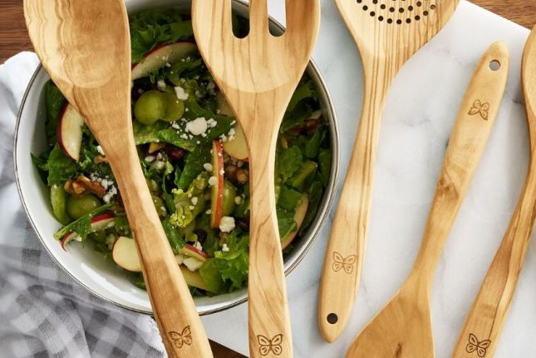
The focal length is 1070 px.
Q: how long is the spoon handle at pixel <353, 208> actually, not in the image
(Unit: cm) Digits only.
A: 19.9
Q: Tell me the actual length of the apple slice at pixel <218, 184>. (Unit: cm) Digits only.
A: 6.1
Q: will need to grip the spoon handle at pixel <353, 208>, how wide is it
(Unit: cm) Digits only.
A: 2.2
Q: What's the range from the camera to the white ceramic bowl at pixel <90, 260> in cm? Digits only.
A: 73.3
